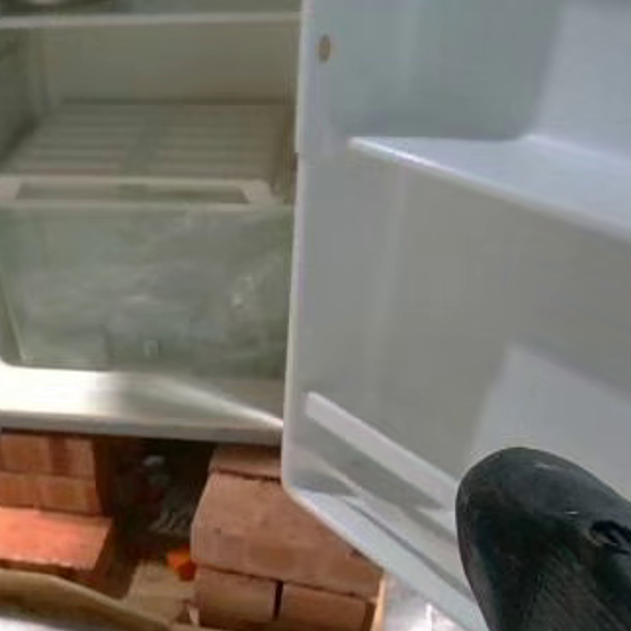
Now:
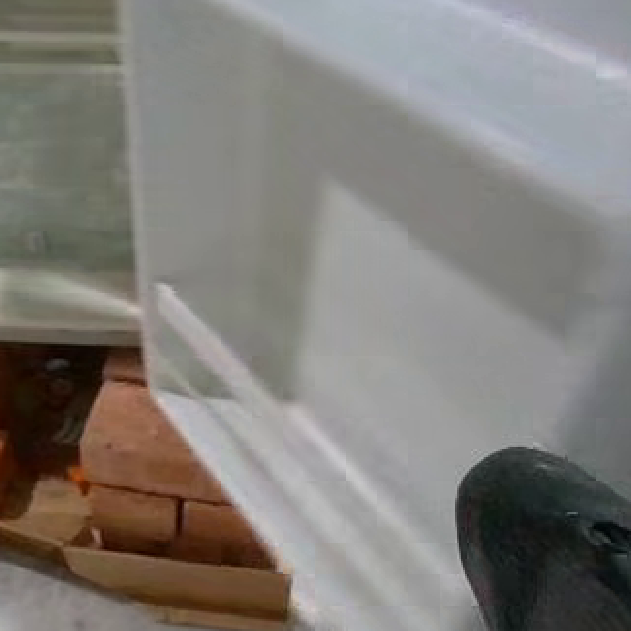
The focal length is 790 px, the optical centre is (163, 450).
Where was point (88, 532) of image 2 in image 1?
[187, 613]
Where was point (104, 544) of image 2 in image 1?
[204, 623]
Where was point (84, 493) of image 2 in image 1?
[186, 576]
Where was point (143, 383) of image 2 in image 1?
[246, 476]
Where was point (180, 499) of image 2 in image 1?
[280, 582]
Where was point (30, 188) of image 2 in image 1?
[152, 303]
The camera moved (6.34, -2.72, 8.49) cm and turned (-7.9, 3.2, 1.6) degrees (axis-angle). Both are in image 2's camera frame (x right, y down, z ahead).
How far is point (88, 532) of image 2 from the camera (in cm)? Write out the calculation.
Match in image 1: (187, 613)
Lens distortion: small
With the camera's turn undone = (187, 613) rotated by (7.9, -3.2, -1.6) degrees = (146, 502)
Disparity in x = 146 − 88 = 58 px
Pixels from centre = 146 − 163 = -17 px
Depth = (focal length × move right − pixels from centre × move ahead) ÷ disparity = (790 × 6.34 − (-17) × 8.49) ÷ 58 = (5008.6 − (-144.33)) ÷ 58 = 5152.93 ÷ 58 = 88.8 cm
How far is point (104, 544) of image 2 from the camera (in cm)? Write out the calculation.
Match in image 1: (204, 623)
Lens distortion: small
With the camera's turn undone = (204, 623) rotated by (7.9, -3.2, -1.6) degrees = (163, 511)
Disparity in x = 163 − 104 = 59 px
Pixels from centre = 163 − 163 = 0 px
Depth = (focal length × move right − pixels from centre × move ahead) ÷ disparity = (790 × 6.34 − 0 × 8.49) ÷ 59 = (5008.6 − 0) ÷ 59 = 5008.6 ÷ 59 = 84.9 cm
